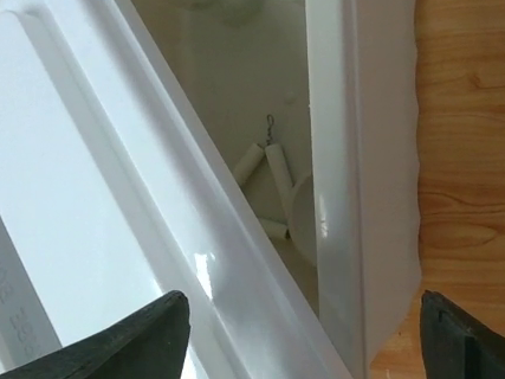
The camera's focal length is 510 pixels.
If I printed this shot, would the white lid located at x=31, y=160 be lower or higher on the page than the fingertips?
Higher
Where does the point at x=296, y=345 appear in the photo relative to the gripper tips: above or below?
Below
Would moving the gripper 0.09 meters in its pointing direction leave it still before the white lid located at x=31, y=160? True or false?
False
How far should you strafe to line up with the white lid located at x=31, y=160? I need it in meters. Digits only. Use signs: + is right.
-0.105
